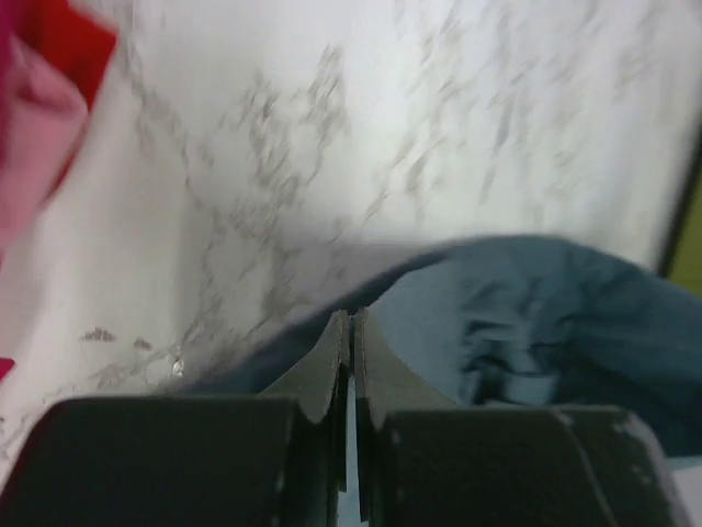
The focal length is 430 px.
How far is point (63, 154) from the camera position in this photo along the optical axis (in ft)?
0.390

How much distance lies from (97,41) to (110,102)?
0.071 metres

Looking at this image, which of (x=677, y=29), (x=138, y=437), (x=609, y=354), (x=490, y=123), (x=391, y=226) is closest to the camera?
(x=138, y=437)

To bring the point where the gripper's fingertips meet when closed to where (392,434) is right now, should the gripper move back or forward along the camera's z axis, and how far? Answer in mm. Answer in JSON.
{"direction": "back", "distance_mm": 116}

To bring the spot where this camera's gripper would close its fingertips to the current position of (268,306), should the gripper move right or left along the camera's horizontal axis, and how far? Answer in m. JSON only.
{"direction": "left", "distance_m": 0.050}

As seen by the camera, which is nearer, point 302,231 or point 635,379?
point 302,231

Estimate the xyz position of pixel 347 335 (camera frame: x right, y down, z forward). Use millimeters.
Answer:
(-3, 19, 115)

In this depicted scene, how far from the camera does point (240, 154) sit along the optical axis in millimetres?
223

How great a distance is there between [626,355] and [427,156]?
22.3 cm

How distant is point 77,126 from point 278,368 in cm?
17.3

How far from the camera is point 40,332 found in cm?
19.1

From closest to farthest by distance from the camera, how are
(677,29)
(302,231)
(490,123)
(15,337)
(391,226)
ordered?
(15,337)
(302,231)
(391,226)
(490,123)
(677,29)

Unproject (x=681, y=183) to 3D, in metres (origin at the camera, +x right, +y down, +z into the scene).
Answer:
(0.403, -0.101, 0.528)

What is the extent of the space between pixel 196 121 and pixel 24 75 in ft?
0.323

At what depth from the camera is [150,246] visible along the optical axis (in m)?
0.209

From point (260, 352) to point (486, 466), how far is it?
0.237 metres

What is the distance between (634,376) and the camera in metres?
0.329

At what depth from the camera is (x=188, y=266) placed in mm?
221

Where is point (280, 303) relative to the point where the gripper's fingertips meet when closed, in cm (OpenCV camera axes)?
(-4.4, 0.4, 10.6)

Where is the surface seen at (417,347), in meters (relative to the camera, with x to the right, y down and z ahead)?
(0.039, 0.054, 0.283)

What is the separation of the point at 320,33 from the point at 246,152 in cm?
7.8

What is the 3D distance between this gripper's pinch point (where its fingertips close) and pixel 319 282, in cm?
12.0

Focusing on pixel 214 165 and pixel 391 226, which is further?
pixel 391 226

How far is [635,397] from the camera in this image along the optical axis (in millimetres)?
327

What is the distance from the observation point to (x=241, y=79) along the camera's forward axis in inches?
8.46

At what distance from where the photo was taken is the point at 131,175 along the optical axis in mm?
197

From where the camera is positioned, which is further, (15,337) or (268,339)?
(268,339)
